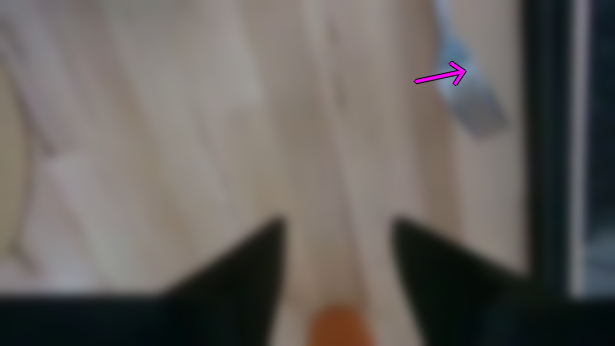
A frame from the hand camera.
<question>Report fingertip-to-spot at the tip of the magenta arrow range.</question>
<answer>17.0 cm</answer>
